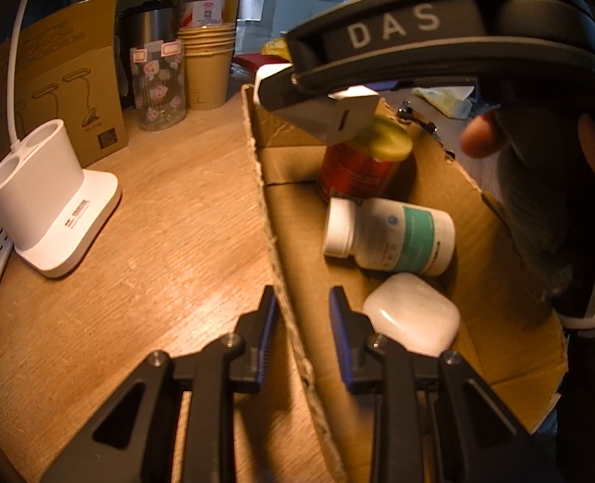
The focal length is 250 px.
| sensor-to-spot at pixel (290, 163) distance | 0.211 metres. |
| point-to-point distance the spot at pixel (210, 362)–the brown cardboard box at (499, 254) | 0.146 metres. |
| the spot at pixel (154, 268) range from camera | 0.135 metres. |
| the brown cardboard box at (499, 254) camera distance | 0.102 metres. |
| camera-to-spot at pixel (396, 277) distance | 0.129 metres. |
